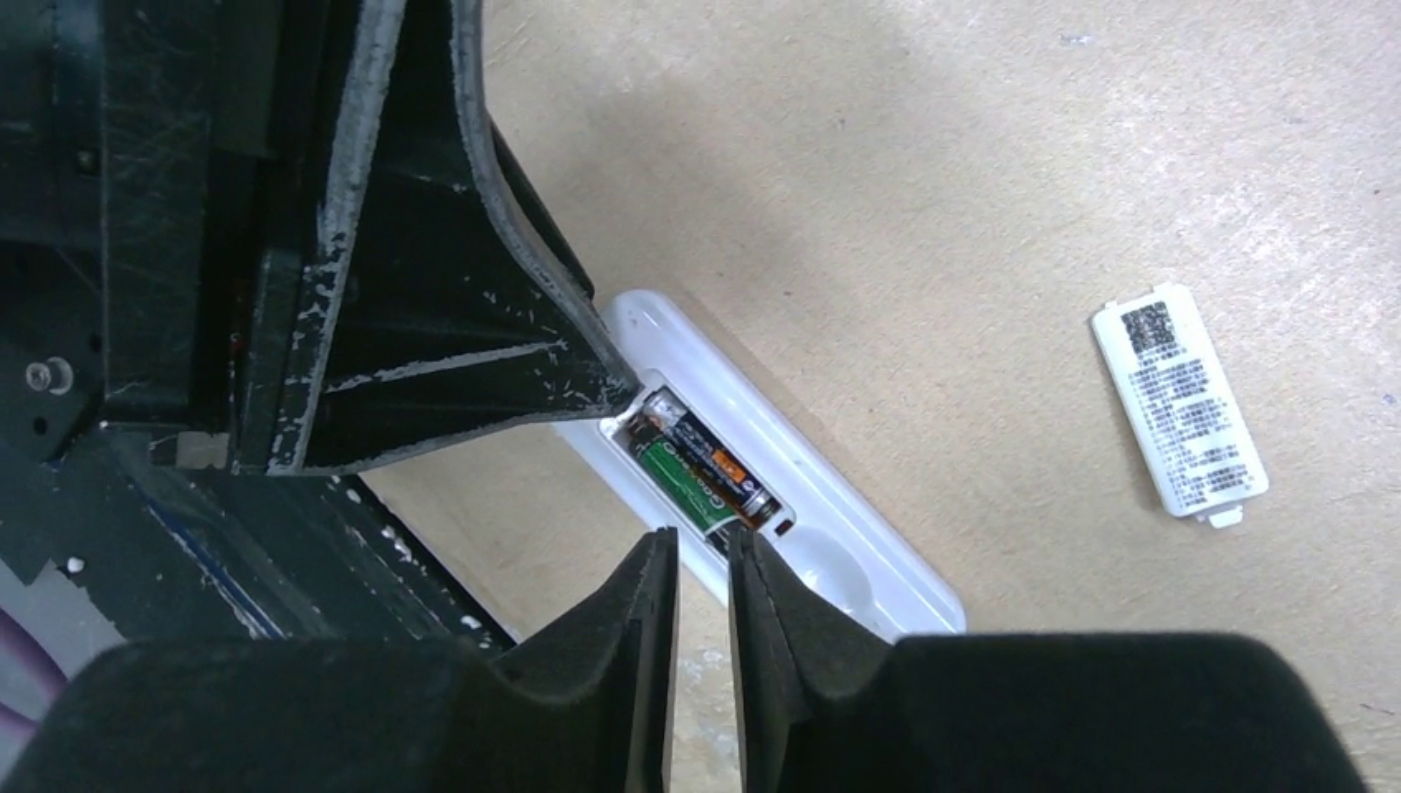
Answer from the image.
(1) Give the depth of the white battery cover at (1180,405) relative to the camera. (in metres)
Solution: 0.179 metres.
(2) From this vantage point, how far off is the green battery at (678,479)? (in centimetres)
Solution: 19.4 centimetres.
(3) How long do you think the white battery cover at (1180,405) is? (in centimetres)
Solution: 6.1 centimetres.
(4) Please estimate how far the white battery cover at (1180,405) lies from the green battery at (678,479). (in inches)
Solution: 5.1 inches.
